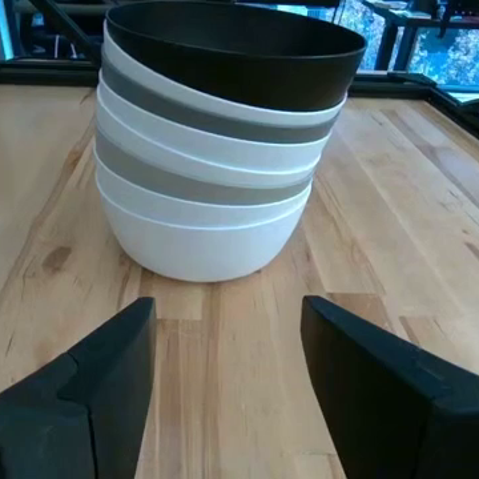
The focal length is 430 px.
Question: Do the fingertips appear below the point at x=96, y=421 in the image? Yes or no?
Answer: No.

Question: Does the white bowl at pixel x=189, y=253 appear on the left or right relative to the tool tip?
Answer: Left, as far as I can tell.

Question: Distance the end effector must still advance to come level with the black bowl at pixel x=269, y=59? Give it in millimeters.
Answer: Roughly 122 millimeters ahead of the tips.

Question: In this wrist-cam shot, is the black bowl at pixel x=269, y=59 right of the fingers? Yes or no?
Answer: Yes.

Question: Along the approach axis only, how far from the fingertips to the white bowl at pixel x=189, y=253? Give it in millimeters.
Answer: 164 millimeters along the approach axis.

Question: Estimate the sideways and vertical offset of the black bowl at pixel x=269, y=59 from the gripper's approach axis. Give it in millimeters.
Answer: You'd move 25 millimeters right and 65 millimeters up.

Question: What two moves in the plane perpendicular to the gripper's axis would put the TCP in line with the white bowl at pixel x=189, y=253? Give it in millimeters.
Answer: Move 13 millimeters left and 51 millimeters down.

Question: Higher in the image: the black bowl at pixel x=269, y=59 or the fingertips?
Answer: In the image, the black bowl at pixel x=269, y=59 appears higher than the fingertips.

